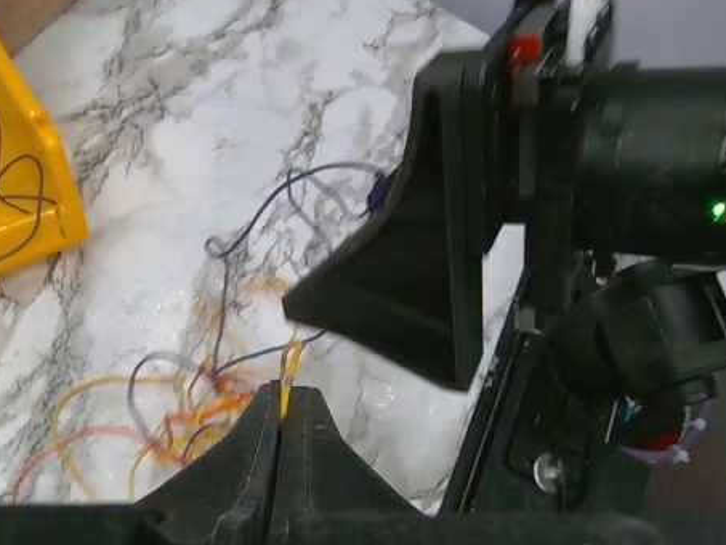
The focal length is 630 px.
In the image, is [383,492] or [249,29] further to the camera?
[249,29]

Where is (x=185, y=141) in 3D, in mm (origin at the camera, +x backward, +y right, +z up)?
(-469, -133, 97)

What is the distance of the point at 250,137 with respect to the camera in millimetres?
489

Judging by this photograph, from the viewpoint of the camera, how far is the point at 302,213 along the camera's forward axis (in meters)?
0.477

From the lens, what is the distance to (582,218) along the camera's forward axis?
0.623 ft

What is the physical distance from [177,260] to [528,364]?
10.73 inches

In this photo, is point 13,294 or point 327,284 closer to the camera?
point 327,284

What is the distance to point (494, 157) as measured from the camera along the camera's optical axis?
167 millimetres

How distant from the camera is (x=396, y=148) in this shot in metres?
0.530

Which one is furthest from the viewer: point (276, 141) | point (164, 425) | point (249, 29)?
point (249, 29)

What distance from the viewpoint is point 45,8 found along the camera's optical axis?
46.5cm

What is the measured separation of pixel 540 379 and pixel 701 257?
0.311 m

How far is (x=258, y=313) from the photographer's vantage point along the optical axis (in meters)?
0.435

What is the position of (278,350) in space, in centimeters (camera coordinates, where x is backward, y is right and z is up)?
(-42.9, -5.9, -5.4)

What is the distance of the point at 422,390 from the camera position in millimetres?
452

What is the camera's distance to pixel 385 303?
8.61 inches

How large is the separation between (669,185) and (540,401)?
0.326m

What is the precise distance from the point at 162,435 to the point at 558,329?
302 millimetres

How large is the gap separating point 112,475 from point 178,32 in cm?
34.5

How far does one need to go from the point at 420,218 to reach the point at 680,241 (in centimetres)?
7.2

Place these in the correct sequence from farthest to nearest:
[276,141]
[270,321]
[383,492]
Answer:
[276,141]
[270,321]
[383,492]

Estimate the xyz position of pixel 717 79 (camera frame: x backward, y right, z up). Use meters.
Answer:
(-0.176, 0.094, 0.051)

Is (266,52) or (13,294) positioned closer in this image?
(13,294)
